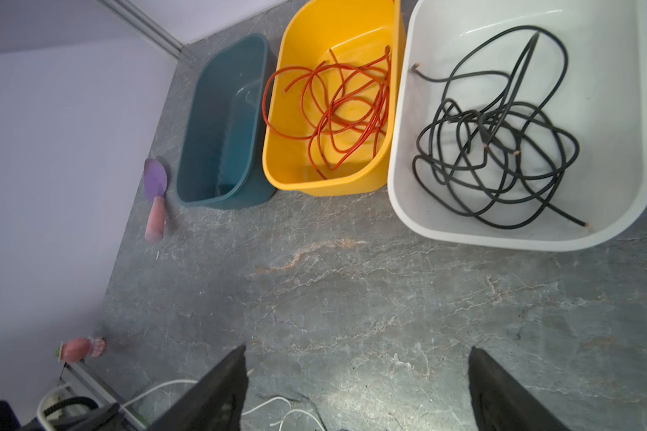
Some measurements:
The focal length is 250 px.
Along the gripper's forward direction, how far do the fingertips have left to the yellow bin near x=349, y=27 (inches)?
14.1 inches
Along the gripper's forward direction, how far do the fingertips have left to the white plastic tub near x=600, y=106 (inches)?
6.2 inches
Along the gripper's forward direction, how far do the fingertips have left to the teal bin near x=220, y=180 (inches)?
13.9 inches
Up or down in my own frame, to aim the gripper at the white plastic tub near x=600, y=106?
up
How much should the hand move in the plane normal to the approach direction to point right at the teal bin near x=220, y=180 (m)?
0.228 meters to the left, then 0.053 meters down
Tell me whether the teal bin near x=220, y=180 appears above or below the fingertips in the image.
above
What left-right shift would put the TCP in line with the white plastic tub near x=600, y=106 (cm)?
19.8 centimeters to the right
